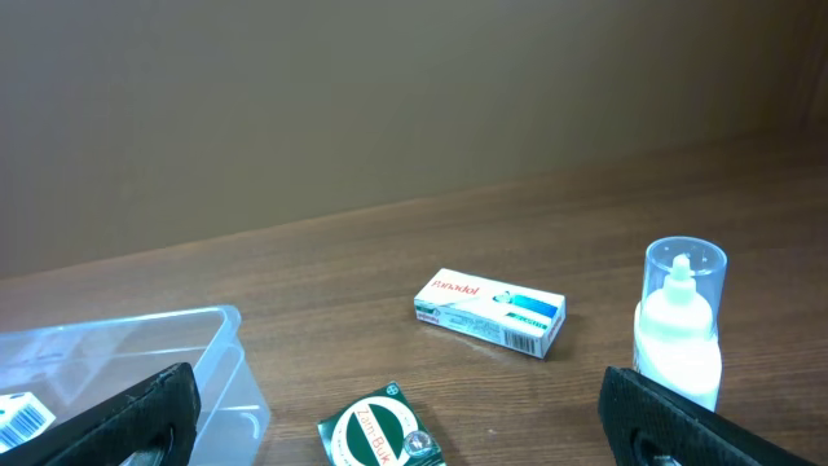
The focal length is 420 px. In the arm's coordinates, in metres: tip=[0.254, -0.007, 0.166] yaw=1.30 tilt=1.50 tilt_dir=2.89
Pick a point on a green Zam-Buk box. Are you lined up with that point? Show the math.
Green Zam-Buk box: pixel (375, 435)
Spot straight below the gripper: below the picture
Offset right in the picture ≈ -0.054 m
Offset up in the picture ≈ 0.101 m
Picture right, in the arm's axes = (cos(yaw), sin(yaw)) = (cos(1.30), sin(1.30)) = (0.267, 0.964)
Picture up, in the arm's axes = (-sin(yaw), cos(yaw)) = (-0.964, 0.267)
Move = offset right · picture right + offset up · picture up = -0.054 · (0.267, 0.964) + 0.101 · (-0.964, 0.267) = (-0.112, -0.025) m
Target = tip + move = (0.254, -0.007) + (-0.112, -0.025) = (0.142, -0.032) m
Length of the move = √((-0.112)² + (-0.025)²) = 0.115 m
Lined up (within 0.02 m)? 0.115 ≥ 0.02, so no
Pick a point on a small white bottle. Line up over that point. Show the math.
Small white bottle: pixel (677, 354)
Spot straight below the gripper: below the picture
Offset right in the picture ≈ 0.102 m
Offset up in the picture ≈ 0.069 m
Picture right, in the arm's axes = (cos(yaw), sin(yaw)) = (cos(1.30), sin(1.30)) = (0.267, 0.964)
Picture up, in the arm's axes = (-sin(yaw), cos(yaw)) = (-0.964, 0.267)
Move = offset right · picture right + offset up · picture up = 0.102 · (0.267, 0.964) + 0.069 · (-0.964, 0.267) = (-0.039, 0.117) m
Target = tip + move = (0.254, -0.007) + (-0.039, 0.117) = (0.215, 0.110) m
Length of the move = √((-0.039)² + 0.117²) = 0.123 m
Lined up before moving (within 0.02 m)? 0.123 ≥ 0.02, so no
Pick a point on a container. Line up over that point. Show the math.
Container: pixel (73, 363)
Spot straight below the gripper: below the picture
Offset right in the picture ≈ -0.320 m
Offset up in the picture ≈ 0.186 m
Picture right, in the arm's axes = (cos(yaw), sin(yaw)) = (cos(1.30), sin(1.30)) = (0.267, 0.964)
Picture up, in the arm's axes = (-sin(yaw), cos(yaw)) = (-0.964, 0.267)
Move = offset right · picture right + offset up · picture up = -0.320 · (0.267, 0.964) + 0.186 · (-0.964, 0.267) = (-0.265, -0.259) m
Target = tip + move = (0.254, -0.007) + (-0.265, -0.259) = (-0.011, -0.266) m
Length of the move = √((-0.265)² + (-0.259)²) = 0.371 m
Lined up before moving (within 0.02 m)? 0.371 ≥ 0.02, so no
